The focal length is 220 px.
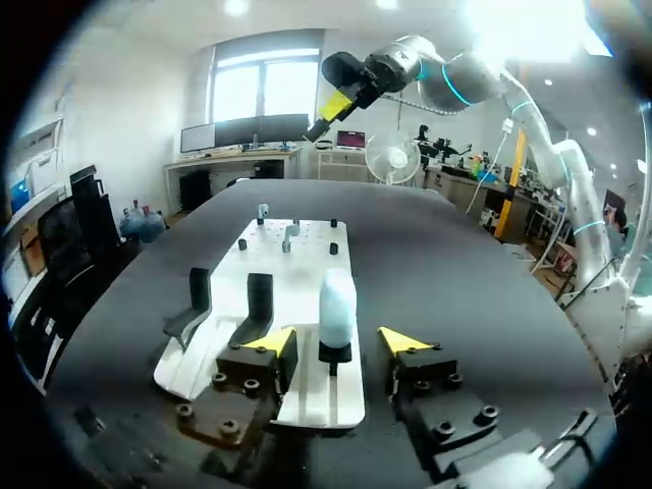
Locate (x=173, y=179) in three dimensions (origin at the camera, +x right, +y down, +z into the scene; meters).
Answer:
(-2.087, -0.894, 2.079)

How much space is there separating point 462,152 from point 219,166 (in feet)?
10.488

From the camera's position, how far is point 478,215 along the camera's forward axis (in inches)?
58.82

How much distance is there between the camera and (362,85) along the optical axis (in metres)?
0.228

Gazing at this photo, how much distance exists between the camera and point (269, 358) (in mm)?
70

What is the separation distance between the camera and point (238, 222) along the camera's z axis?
0.350 m

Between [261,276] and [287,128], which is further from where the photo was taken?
[287,128]

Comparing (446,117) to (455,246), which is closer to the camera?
(455,246)

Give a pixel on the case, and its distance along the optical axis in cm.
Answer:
(338, 300), 11.8 cm

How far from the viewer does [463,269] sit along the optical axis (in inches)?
10.31

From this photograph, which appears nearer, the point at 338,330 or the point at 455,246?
the point at 338,330

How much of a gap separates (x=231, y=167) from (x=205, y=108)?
1.034 metres

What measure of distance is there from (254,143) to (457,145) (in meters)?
2.550

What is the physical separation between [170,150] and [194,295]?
292.0 centimetres

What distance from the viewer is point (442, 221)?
423 mm

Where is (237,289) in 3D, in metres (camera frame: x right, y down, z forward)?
(-0.098, 0.041, 0.197)

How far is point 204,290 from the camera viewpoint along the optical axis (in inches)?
6.25

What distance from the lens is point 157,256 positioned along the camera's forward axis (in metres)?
0.242
